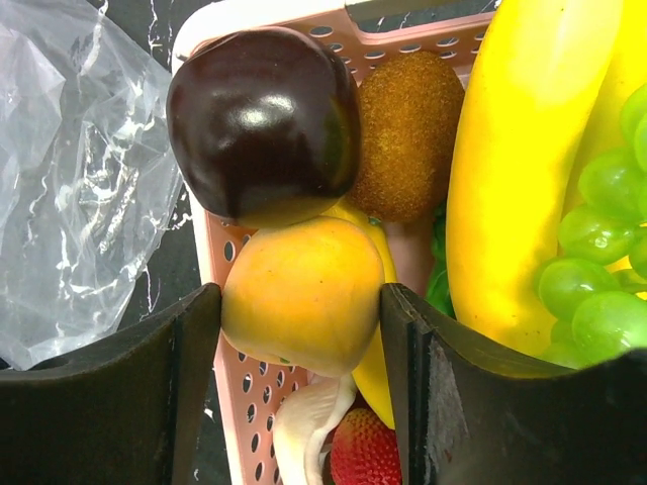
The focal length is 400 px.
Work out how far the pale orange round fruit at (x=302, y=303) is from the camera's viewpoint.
Maybe 12.7 cm.
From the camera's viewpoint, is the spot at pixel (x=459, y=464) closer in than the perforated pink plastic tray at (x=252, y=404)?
Yes.
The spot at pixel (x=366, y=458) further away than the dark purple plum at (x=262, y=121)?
Yes.
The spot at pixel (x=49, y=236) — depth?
28.0 cm.
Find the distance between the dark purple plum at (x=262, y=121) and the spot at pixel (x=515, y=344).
The distance is about 10.6 cm.
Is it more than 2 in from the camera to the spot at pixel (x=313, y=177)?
Yes.
